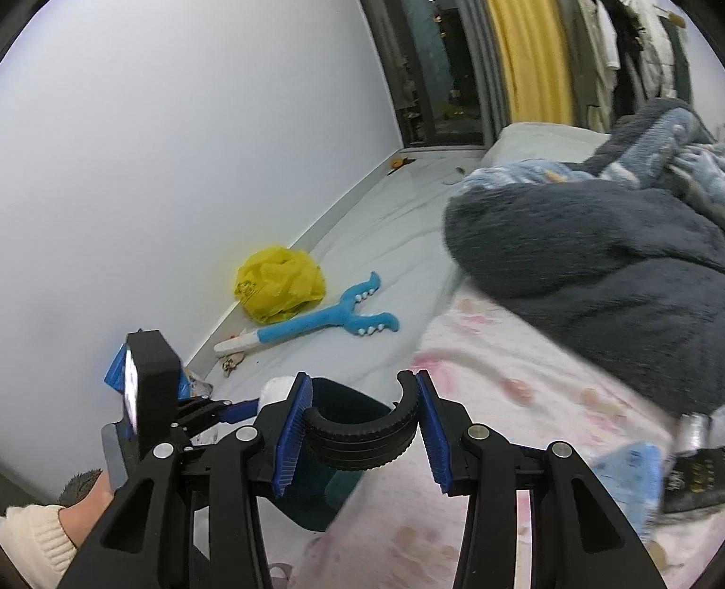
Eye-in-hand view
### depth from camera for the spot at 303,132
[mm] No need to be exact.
1232

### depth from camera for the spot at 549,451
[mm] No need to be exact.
59

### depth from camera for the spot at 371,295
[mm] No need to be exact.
1034

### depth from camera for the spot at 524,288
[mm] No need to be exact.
241

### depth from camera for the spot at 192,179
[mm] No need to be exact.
824

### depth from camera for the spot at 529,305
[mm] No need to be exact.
240

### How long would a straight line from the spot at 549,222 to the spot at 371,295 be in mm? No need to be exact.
841

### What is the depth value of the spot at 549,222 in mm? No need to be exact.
205

